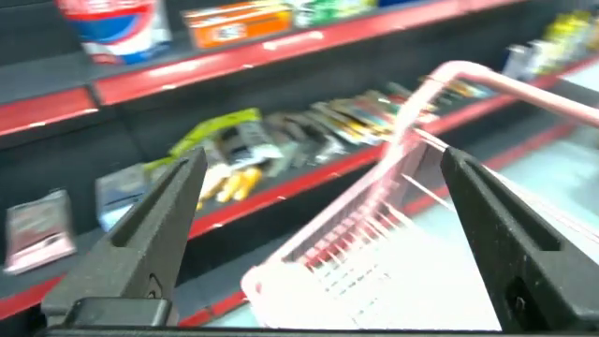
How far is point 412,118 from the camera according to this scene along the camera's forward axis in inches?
22.55

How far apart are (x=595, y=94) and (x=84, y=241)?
255.7 cm

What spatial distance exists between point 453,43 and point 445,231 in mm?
809

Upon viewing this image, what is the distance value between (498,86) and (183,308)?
3.572 feet

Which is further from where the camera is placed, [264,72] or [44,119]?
[264,72]

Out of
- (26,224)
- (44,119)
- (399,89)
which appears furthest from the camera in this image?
(399,89)

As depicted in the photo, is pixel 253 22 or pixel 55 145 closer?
pixel 253 22

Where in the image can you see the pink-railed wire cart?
[468, 71]

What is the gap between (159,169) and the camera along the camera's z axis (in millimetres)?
896

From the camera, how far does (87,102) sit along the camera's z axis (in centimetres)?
51.8

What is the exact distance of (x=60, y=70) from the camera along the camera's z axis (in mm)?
557

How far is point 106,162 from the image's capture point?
93.9cm

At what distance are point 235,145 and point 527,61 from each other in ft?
3.828

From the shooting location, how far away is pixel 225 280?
43.17 inches

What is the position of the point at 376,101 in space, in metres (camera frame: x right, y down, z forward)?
(0.300, -0.250, 1.141)

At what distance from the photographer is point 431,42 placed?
1237 millimetres

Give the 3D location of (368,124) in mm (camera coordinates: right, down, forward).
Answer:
(243, -148, 1036)

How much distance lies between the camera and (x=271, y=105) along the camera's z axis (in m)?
1.076
